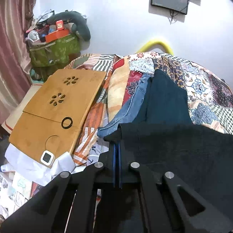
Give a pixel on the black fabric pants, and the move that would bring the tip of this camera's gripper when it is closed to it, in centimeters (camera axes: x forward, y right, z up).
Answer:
(188, 152), offset (5.0, 14.5, -4.0)

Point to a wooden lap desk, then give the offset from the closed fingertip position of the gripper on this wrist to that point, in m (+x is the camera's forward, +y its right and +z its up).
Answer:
[59, 109], offset (0.264, -0.226, 0.061)

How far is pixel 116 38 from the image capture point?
3.598 feet

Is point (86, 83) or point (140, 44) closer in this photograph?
point (86, 83)

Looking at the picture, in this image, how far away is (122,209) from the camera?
0.137 metres

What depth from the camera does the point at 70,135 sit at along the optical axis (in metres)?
0.336

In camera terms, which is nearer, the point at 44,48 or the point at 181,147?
the point at 181,147

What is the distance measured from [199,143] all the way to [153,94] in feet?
0.703

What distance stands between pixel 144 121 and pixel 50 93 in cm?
44.1

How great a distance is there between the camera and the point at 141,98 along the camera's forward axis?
0.346 m

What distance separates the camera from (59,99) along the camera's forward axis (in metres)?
0.426

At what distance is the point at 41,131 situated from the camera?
33.6 centimetres

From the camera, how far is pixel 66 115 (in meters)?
0.379

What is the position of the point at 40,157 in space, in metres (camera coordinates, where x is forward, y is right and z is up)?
(0.277, -0.246, -0.134)

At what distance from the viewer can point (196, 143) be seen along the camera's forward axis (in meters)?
0.192

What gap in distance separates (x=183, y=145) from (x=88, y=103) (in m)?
0.355

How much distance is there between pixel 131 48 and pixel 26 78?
1338mm

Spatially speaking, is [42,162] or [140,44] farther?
[140,44]

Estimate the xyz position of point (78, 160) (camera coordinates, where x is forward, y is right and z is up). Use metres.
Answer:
(0.332, -0.126, -0.148)
